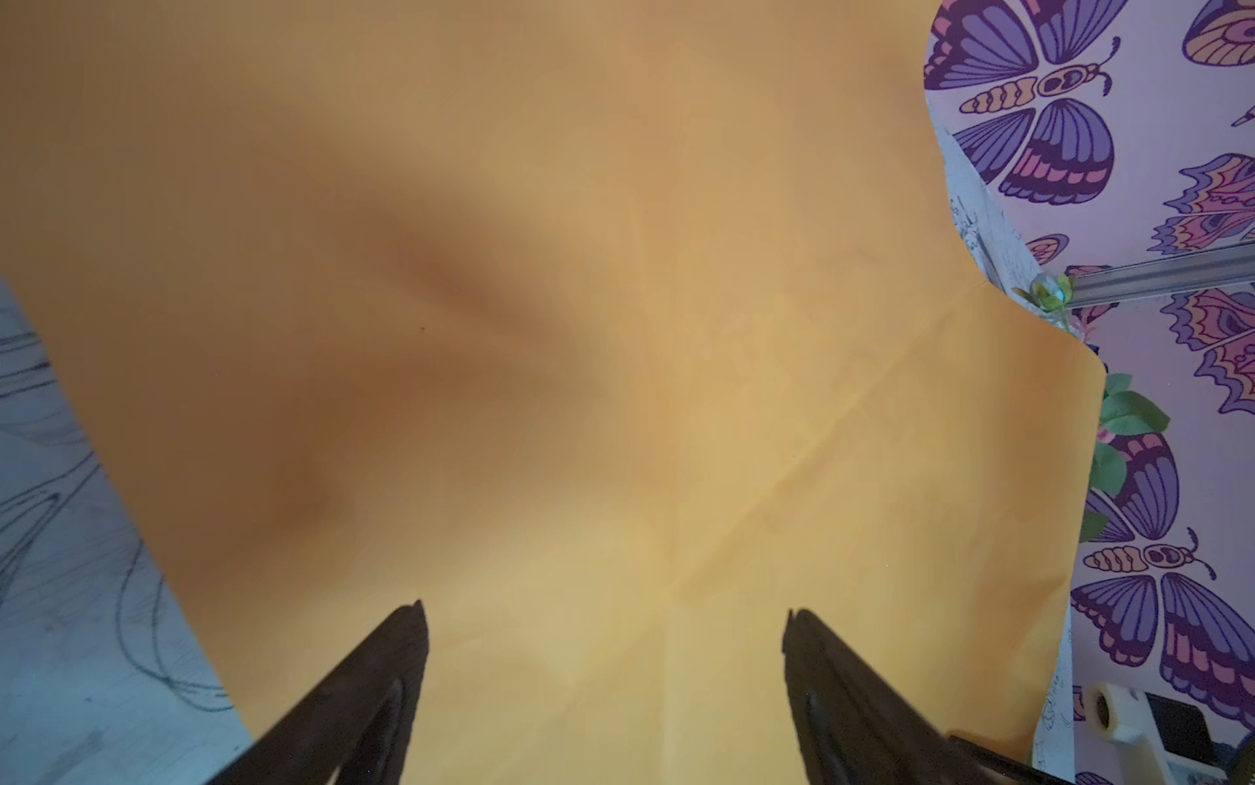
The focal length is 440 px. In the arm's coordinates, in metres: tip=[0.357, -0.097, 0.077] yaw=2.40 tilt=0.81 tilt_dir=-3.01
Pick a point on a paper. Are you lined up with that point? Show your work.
Paper: at (516, 312)
Where the gripper would land if lowered vertically: (487, 566)
Offset right in the image ≈ 0.007 m
Offset up in the image ≈ 0.084 m
Image right, in the arm's axes = (cos(yaw), sin(yaw)) = (cos(2.40), sin(2.40)) = (-0.737, 0.675)
Image up, in the arm's axes = (-sin(yaw), cos(yaw)) = (-0.675, -0.737)
Move = offset right × image right + offset up × image up = 0.007 × (-0.737, 0.675) + 0.084 × (-0.675, -0.737) = (-0.062, -0.057) m
Goal = tip + move = (0.357, -0.097) + (-0.062, -0.057) = (0.295, -0.154) m
Length of the move = √((-0.062)² + (-0.057)²) = 0.084 m
Lined up (within 0.02 m)? 0.084 ≥ 0.02, so no
